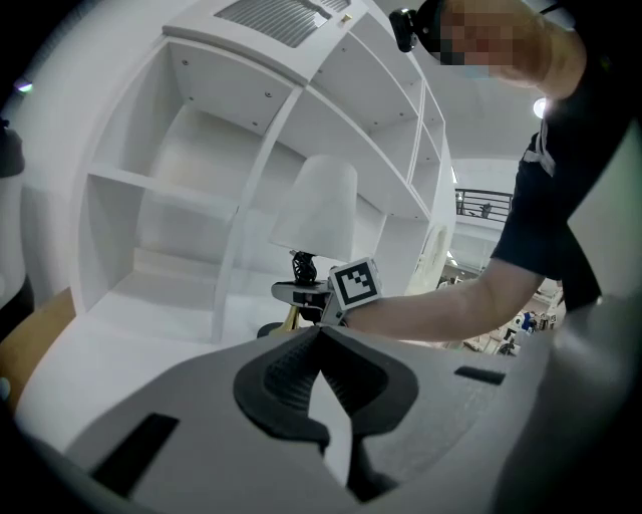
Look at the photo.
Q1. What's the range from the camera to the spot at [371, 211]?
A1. About 72.4 centimeters.

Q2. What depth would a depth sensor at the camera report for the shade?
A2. About 22.1 centimeters.

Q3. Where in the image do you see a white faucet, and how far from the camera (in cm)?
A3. White faucet not found.

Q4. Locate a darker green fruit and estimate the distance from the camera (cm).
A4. No darker green fruit in this image.

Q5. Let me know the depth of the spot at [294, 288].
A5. About 25.5 centimeters.

